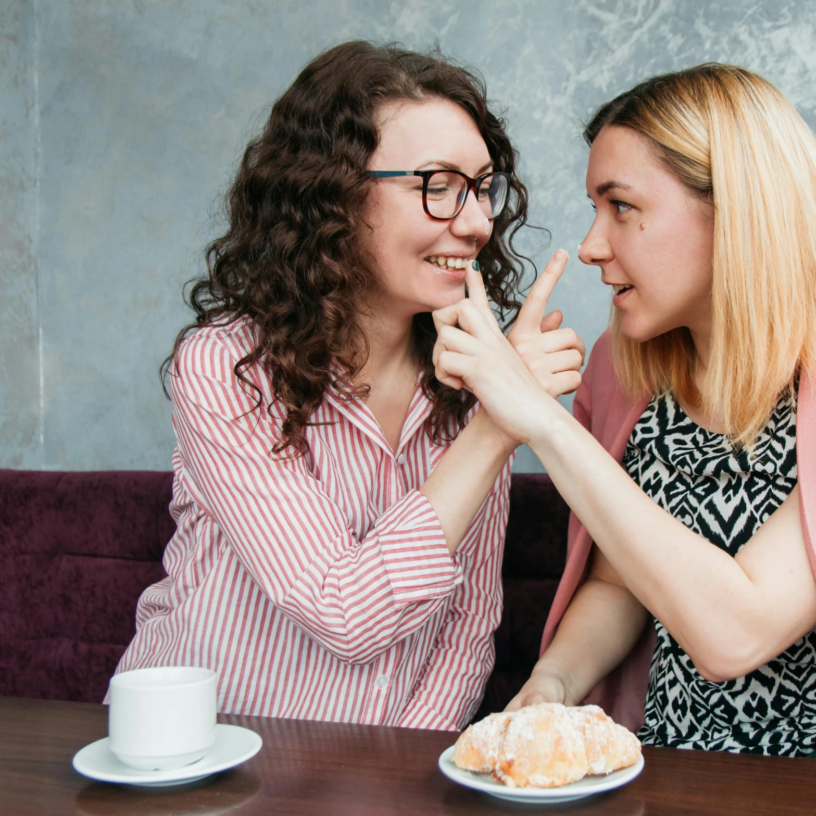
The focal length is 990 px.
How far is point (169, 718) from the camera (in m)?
0.786
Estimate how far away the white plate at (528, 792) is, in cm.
74.8
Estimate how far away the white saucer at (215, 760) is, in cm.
81.0
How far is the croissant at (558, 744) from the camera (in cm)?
77.1
